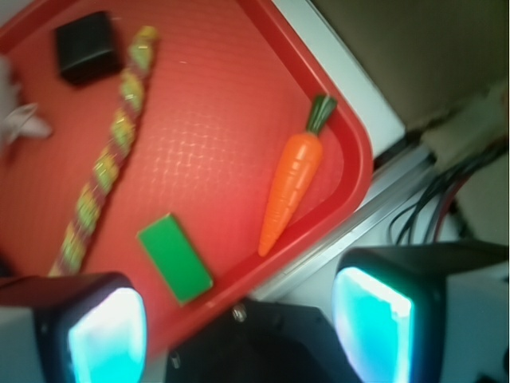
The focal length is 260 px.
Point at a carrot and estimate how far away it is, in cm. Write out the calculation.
Position in the image: (292, 186)
Edge pixels: (263, 255), (325, 94)
Size in the image = √((325 − 263)² + (255 − 94)²) = 173 px
Actual size ≈ 13.0 cm
Distance = focal length × actual size ÷ size in the image = 260 × 13.0 ÷ 173 = 19.5 cm
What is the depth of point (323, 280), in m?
0.21
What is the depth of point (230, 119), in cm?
21.3
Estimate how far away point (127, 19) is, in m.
0.21
